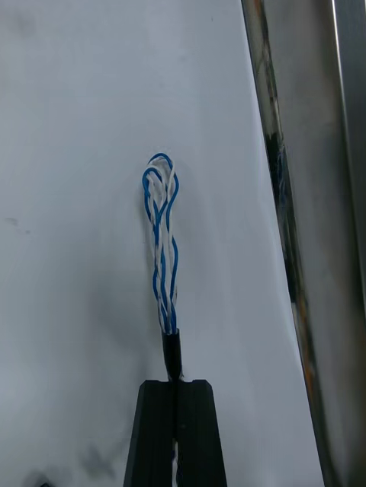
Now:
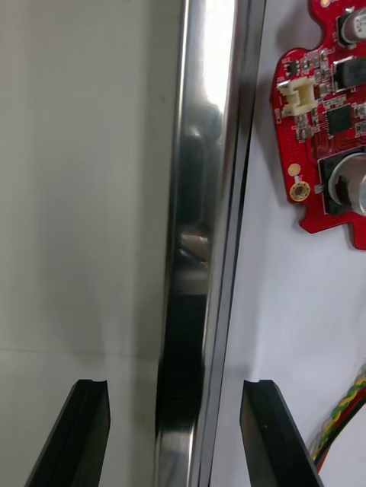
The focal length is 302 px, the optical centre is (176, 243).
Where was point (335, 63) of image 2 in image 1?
out of view
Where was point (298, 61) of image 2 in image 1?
out of view
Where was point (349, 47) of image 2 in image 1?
out of view
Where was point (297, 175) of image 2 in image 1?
out of view
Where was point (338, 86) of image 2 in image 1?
out of view
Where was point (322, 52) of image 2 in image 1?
out of view
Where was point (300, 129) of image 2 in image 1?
out of view
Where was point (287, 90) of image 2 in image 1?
out of view
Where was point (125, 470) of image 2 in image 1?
out of view
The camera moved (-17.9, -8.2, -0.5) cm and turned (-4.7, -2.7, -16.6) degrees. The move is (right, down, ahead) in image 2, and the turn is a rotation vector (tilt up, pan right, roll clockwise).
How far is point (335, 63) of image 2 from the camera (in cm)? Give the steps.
In image 1: out of view, so can't triangulate
Depth by eye: about 7.5 cm
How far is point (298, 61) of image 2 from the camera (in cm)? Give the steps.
In image 1: out of view, so can't triangulate
Depth by eye: about 7.5 cm
